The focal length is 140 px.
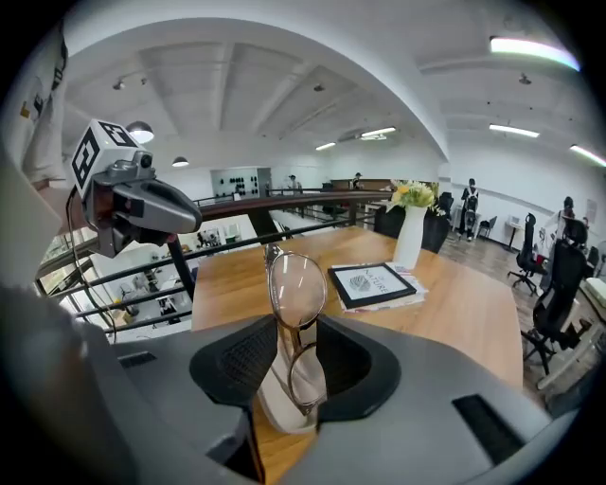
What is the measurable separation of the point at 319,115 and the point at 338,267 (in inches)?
199.57

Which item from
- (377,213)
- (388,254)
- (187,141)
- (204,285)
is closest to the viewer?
(204,285)

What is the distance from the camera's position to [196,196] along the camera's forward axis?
187.07 inches

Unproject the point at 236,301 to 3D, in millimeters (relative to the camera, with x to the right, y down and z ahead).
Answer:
(-178, 160, 357)

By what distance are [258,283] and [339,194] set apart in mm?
888

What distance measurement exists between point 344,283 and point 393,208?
0.898m

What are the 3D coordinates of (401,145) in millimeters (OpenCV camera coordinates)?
(3640, -3544, 3950)

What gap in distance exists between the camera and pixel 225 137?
4.472 metres

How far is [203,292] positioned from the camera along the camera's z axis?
0.382m

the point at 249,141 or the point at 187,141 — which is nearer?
the point at 187,141

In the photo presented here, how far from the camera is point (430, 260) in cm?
52.3

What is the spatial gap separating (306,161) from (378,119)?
3.764m

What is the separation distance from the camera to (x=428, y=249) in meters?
0.645

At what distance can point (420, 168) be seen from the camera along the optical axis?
3.765 metres

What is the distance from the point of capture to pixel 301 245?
70.0cm

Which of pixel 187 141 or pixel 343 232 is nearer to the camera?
pixel 343 232

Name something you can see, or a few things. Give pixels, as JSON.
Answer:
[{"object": "case", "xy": [274, 403]}]

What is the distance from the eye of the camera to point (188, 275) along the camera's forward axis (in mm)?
651
